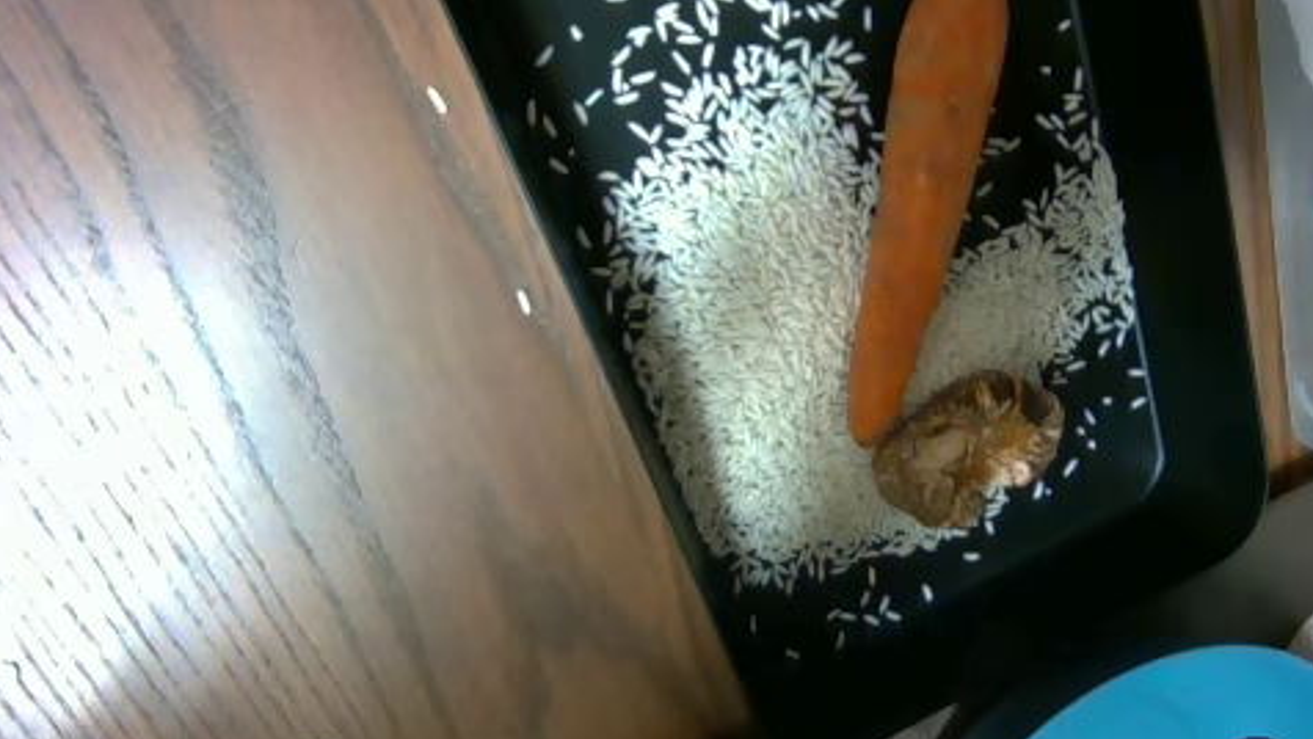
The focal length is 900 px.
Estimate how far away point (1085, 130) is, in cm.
28.1
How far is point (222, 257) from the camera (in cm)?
22.3
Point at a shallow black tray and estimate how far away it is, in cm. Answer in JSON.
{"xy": [1148, 517], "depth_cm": 32.9}
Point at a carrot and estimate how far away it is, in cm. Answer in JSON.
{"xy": [958, 20], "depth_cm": 23.4}
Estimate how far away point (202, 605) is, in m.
0.245
